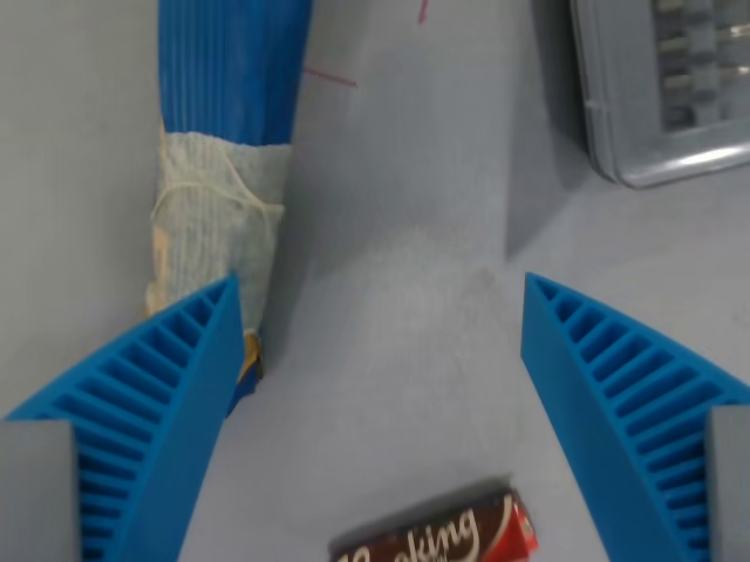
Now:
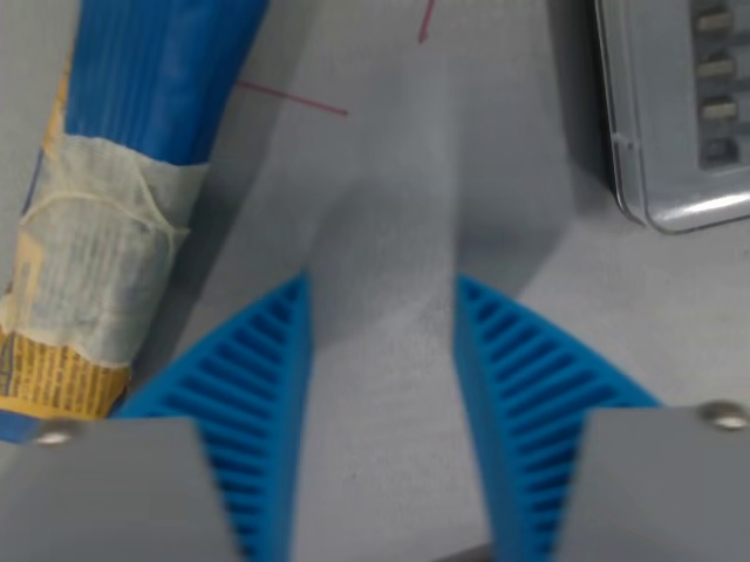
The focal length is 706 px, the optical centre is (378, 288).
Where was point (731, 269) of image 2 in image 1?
[694, 224]
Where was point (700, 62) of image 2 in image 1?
[660, 39]
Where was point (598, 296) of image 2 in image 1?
[577, 249]
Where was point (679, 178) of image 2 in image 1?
[643, 140]
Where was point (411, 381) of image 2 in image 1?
[413, 327]
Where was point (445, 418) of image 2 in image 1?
[443, 361]
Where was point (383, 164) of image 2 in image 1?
[388, 131]
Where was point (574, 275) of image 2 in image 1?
[556, 230]
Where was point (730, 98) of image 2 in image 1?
[687, 70]
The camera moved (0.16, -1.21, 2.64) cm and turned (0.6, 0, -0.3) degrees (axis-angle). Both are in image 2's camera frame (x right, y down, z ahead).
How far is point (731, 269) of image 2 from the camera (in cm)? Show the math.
Match in image 1: (694, 224)
Lens distortion: small
With the camera's turn undone = (694, 224) rotated by (-0.6, 0, 0.3) degrees = (694, 233)
Disparity in x = 694 - 731 = -37 px
Pixels from centre = 694 - 378 = 316 px
Depth = (focal length * move right - pixels from centre * move ahead) / disparity = (706 * 0.16 - 316 * 2.64) / (-37) = (112.96 - 834.24) / (-37) = -721.28 / (-37) = 19.5 cm
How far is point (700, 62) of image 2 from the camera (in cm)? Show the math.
Match in image 1: (660, 39)
Lens distortion: small
With the camera's turn undone = (660, 39) rotated by (-0.6, 0, 0.3) degrees = (660, 49)
Disparity in x = 660 - 700 = -40 px
Pixels from centre = 660 - 378 = 282 px
Depth = (focal length * move right - pixels from centre * move ahead) / disparity = (706 * 0.16 - 282 * 2.64) / (-40) = (112.96 - 744.48) / (-40) = -631.52 / (-40) = 15.8 cm
